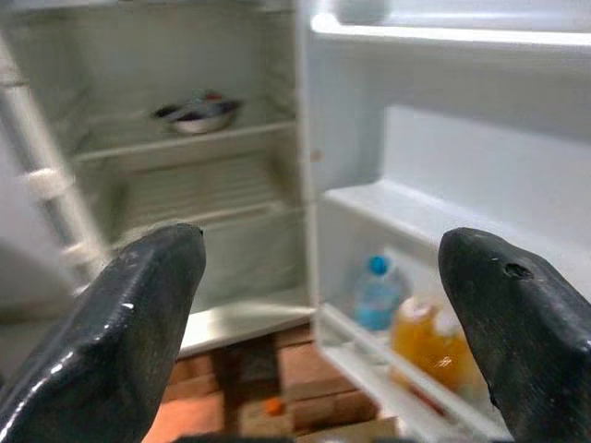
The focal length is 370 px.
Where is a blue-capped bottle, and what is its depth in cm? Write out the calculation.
Location: (379, 291)
Endpoints: (355, 293), (401, 293)
Size in pixels = 401 - 355 = 46 px
Actual size: about 7.4 cm
Depth = focal length * actual size / size in pixels = 370 * 7.4 / 46 = 59.5 cm
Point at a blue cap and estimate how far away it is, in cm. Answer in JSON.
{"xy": [379, 263], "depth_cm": 54.4}
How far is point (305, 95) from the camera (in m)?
0.44
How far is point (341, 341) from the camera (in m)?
0.65
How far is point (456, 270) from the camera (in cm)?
9.4
